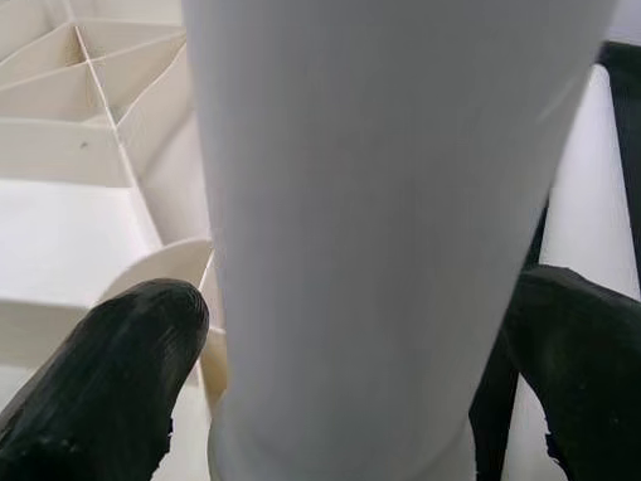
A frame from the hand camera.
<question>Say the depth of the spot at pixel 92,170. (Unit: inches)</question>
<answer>I'd say 9.2 inches.</answer>
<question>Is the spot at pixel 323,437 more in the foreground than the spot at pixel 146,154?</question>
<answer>yes</answer>
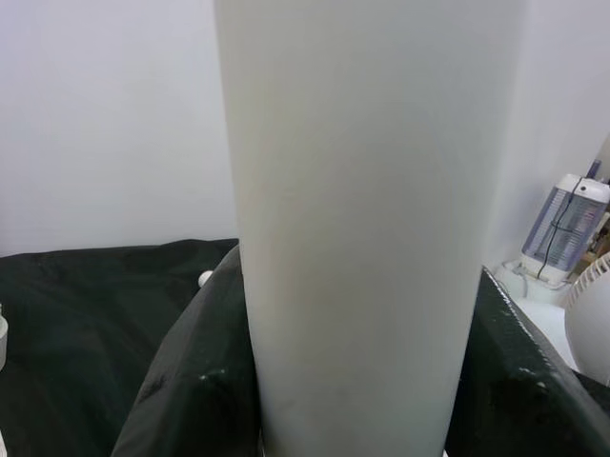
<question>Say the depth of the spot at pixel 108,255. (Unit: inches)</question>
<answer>I'd say 20.4 inches.</answer>
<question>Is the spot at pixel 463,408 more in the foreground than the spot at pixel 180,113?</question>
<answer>yes</answer>
